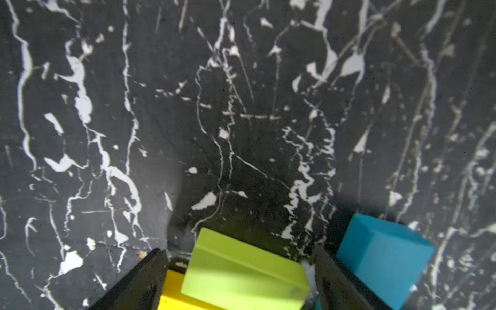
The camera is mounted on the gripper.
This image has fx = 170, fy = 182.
> Find the gripper displacement, left-right and up-down in the camera view, that aligns it with the yellow block at pixel [171, 295]. Roughly is fine. Spell it out.
four centimetres left, two centimetres down
> How far is the fingertip position from the lime green block at pixel [244, 273]? Roughly is fine. Spell it out.
one centimetre
> How far would my fingertips travel in a straight line to get to the teal block at pixel [384, 257]? Roughly is fine. Spell it out.
six centimetres
